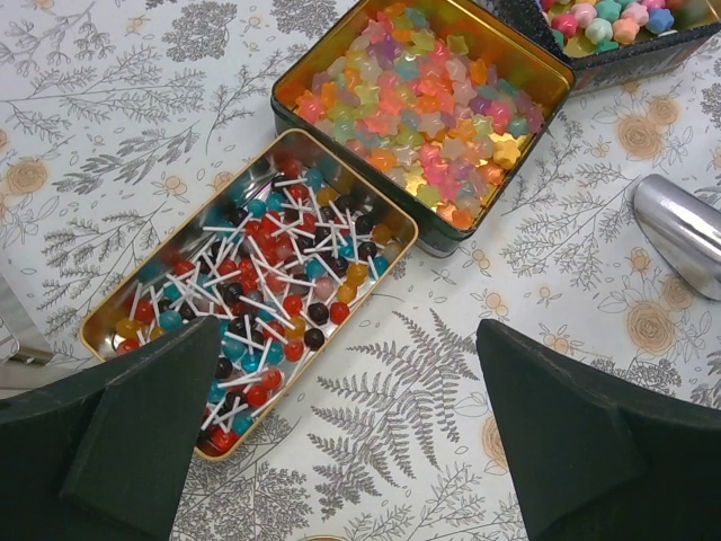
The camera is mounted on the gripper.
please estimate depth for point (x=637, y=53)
35.6 cm or so.
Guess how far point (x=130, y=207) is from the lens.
It's roughly 32.2 cm from the lens.
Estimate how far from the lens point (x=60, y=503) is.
It's about 7.0 cm away.
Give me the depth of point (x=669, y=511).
6.2 cm, roughly.
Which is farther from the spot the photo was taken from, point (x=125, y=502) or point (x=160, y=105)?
Point (x=160, y=105) is more distant.
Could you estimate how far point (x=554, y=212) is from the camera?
I'd estimate 35.9 cm.
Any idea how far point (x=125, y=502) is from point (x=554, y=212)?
I'd say 35.7 cm.
